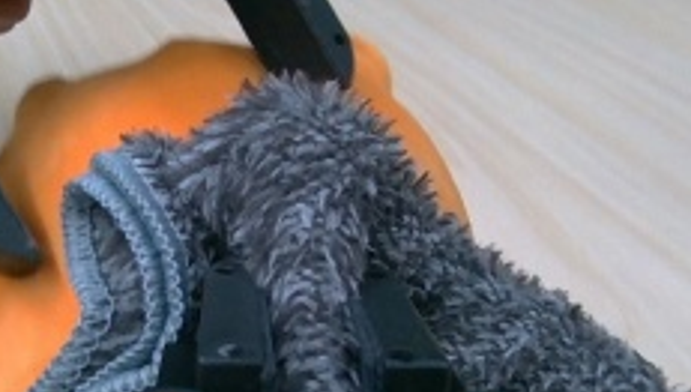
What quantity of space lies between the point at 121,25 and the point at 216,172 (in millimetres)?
276

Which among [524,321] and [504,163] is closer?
[524,321]

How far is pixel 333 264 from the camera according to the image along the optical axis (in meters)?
0.095

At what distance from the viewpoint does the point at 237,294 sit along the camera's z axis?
0.292 ft

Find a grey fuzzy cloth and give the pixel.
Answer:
(300, 184)

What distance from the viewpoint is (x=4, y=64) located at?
324mm

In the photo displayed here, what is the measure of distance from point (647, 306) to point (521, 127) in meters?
0.097

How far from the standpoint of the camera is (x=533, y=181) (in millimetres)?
261

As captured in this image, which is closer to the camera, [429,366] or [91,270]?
[429,366]

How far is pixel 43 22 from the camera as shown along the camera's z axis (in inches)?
14.17

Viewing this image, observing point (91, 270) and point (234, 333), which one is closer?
point (234, 333)

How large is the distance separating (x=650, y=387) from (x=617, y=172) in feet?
0.577

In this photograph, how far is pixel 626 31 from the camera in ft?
1.150

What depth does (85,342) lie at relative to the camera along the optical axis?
97 mm

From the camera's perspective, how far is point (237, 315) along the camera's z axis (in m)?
0.083

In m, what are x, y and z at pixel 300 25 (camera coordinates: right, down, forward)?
(-0.011, -0.041, 0.161)

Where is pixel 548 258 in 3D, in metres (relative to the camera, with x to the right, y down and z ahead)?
(0.066, 0.022, 0.231)

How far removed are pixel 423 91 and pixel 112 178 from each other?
0.213 meters
